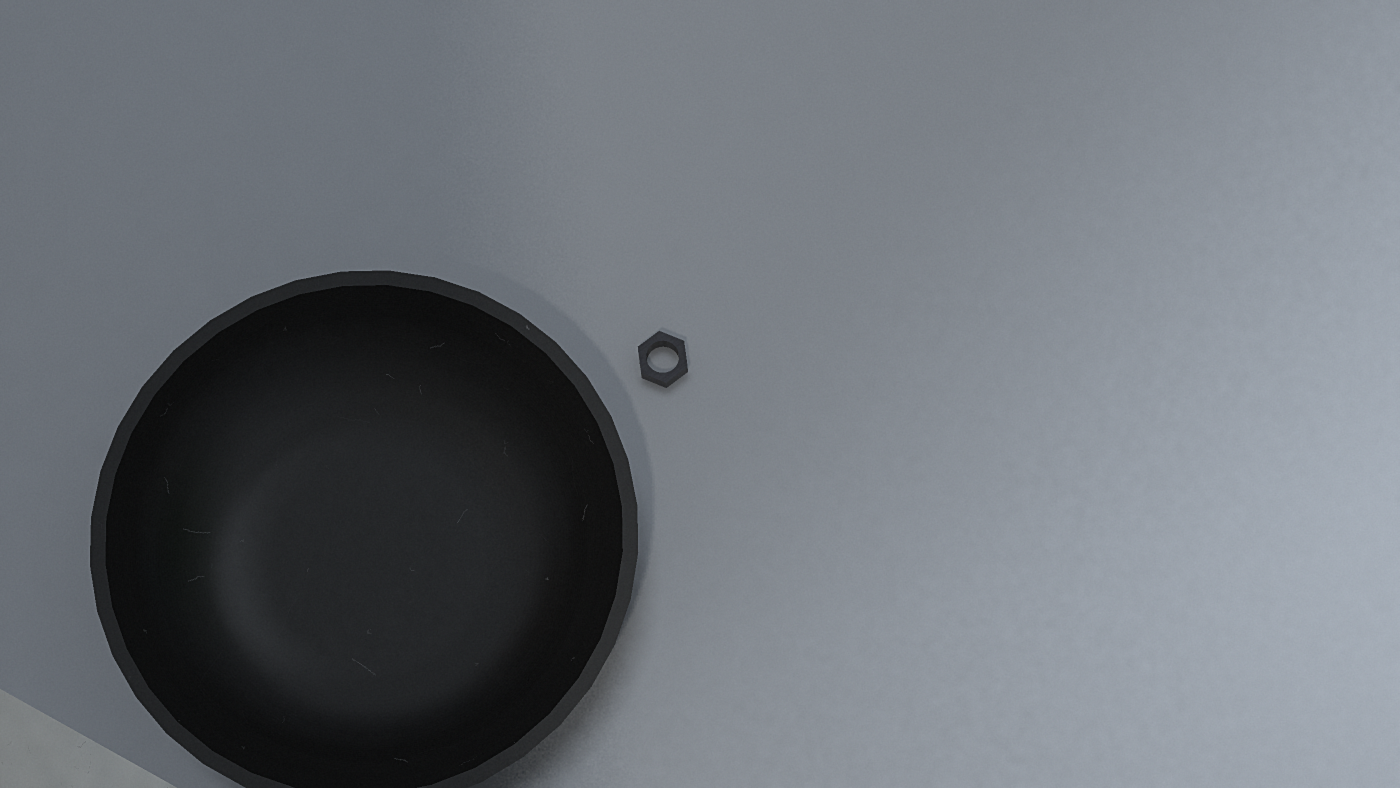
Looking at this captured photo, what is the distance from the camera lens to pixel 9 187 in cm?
62.3

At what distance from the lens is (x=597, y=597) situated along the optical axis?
22.91 inches

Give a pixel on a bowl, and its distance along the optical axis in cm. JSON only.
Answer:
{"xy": [364, 536], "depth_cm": 60.2}

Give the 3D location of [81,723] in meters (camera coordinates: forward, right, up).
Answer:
(0.598, -0.124, -0.066)

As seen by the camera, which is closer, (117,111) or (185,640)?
(185,640)

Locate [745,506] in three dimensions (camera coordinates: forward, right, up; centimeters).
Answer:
(60.8, 0.9, -2.3)

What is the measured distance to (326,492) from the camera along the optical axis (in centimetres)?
60.4

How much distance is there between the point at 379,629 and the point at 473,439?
4.3 cm

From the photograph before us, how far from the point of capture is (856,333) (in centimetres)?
61.6

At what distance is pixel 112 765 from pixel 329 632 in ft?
0.646

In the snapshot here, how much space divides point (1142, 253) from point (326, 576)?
0.181 metres

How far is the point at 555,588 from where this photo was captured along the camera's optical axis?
1.948 feet

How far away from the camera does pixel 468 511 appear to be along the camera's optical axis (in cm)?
60.4

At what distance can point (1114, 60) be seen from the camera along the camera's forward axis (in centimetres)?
62.9

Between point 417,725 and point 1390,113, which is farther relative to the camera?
point 1390,113

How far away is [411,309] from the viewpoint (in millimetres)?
593

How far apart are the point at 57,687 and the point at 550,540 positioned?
0.104 m
